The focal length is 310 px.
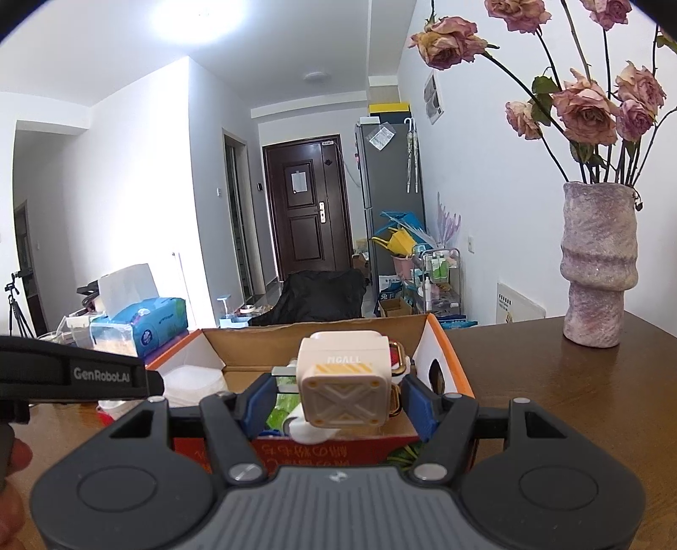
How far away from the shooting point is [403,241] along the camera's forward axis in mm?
2453

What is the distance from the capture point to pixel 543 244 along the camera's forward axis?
35.59 inches

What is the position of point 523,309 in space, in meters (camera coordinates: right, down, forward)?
(0.717, 0.011, 1.090)

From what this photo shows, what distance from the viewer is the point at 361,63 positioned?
108.41 inches

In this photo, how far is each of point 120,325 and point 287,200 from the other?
4.411 metres

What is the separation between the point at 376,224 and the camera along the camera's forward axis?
9.295 ft

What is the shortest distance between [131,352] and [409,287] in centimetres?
218.9

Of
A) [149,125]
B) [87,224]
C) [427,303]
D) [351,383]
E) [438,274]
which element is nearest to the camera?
[351,383]

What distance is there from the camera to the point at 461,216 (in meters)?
1.773

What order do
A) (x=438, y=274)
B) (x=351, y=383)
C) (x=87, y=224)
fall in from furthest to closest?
1. (x=87, y=224)
2. (x=438, y=274)
3. (x=351, y=383)

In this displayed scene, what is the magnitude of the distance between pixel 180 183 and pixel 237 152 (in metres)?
1.572

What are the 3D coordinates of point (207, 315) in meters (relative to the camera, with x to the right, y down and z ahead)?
(-1.199, 0.083, 2.670)

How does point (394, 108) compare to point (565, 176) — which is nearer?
point (565, 176)

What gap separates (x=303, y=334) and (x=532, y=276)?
0.981 m

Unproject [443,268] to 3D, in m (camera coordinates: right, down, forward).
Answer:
(0.601, -0.217, 1.768)

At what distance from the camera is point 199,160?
96.91 inches

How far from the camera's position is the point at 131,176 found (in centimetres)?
230.1

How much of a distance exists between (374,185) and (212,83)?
211.5 cm

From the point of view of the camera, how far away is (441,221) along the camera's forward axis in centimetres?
220.3

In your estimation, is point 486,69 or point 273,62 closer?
point 486,69

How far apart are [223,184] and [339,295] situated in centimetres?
225.2

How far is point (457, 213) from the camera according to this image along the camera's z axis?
1832 millimetres

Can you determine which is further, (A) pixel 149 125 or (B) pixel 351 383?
(A) pixel 149 125
